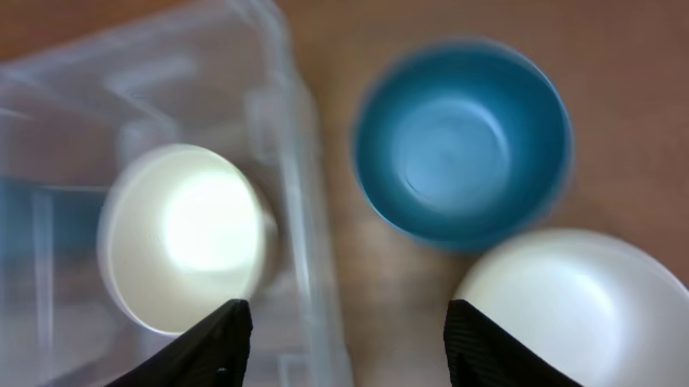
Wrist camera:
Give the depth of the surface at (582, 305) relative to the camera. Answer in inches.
It's about 11.7 in away.
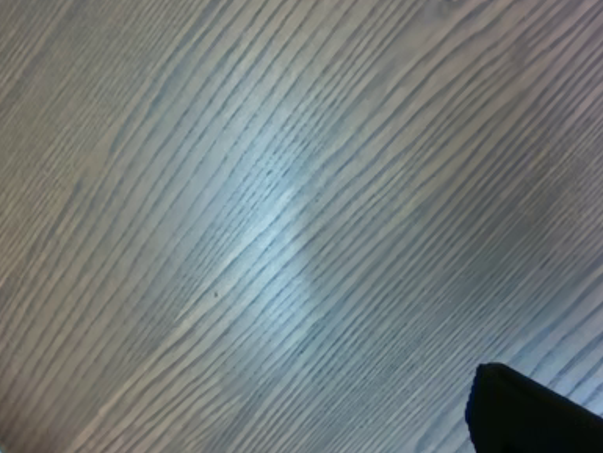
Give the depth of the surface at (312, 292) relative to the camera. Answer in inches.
It's about 13.3 in away.
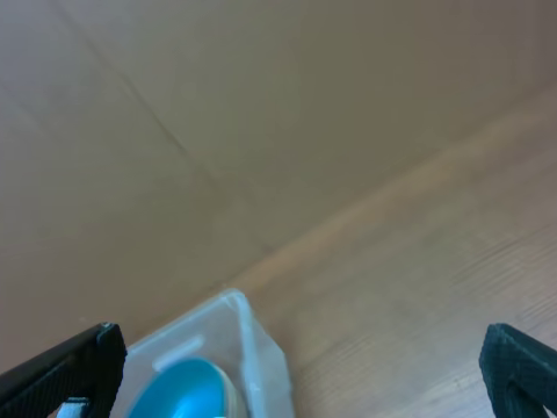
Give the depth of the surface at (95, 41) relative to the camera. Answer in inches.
It's about 20.1 in away.
